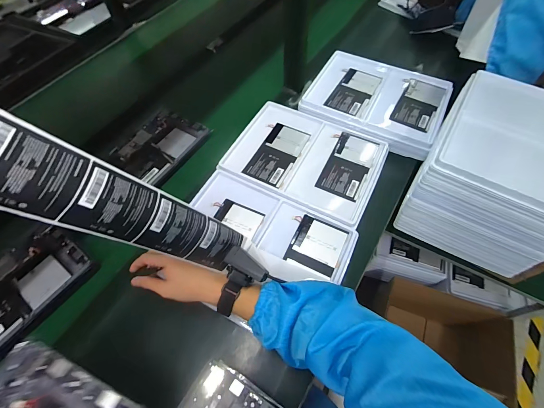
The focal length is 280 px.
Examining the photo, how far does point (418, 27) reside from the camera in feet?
2.885

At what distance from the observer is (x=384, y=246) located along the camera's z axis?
0.968 metres

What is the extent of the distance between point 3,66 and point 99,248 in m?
0.807

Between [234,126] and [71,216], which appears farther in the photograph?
[234,126]

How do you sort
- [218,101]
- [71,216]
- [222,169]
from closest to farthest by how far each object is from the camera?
1. [71,216]
2. [222,169]
3. [218,101]

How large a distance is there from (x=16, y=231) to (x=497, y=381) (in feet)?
4.616

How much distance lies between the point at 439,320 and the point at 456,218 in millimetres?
762

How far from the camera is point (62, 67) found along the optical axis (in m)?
0.853

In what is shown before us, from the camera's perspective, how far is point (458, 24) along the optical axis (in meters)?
0.800

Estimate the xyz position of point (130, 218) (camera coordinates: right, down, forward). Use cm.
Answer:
(-16.4, 1.6, 32.3)

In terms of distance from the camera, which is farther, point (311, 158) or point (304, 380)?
point (311, 158)

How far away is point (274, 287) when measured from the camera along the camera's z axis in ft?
1.387

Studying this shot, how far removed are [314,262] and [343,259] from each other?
55 millimetres

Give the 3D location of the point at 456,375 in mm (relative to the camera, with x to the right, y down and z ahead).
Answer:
(179, 166, 270)

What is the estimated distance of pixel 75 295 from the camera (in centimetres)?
51.0

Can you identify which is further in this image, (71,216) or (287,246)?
(287,246)

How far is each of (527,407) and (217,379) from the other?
1.303m

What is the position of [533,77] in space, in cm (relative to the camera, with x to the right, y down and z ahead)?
(66.9, -32.5, 71.2)

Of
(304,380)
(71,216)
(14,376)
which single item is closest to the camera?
(71,216)

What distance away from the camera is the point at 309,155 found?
0.629 metres

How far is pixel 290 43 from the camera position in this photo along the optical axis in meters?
0.648

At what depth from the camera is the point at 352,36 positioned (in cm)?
90.5

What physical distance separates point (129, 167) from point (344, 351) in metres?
0.561
